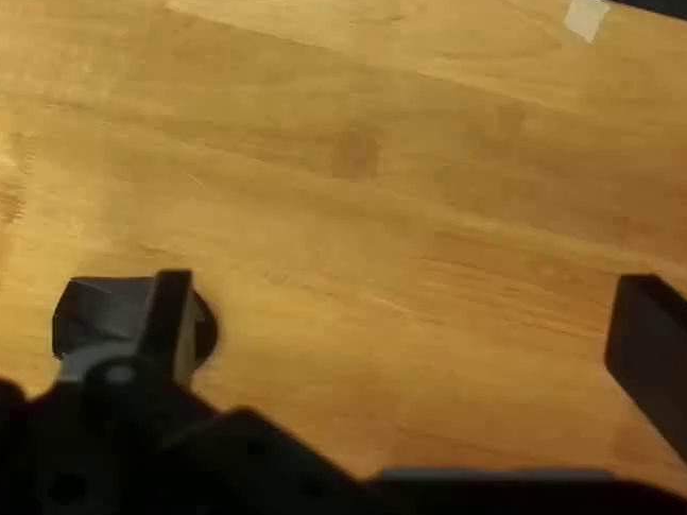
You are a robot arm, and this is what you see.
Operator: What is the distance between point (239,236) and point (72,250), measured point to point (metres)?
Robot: 0.107 m
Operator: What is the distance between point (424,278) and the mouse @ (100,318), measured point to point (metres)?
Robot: 0.209 m
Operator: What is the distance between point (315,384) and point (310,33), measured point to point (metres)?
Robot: 0.229 m
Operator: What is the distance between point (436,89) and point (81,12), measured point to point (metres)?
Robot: 0.225 m
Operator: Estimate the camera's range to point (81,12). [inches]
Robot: 17.7 in
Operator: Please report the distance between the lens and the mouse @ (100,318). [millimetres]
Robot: 463 mm
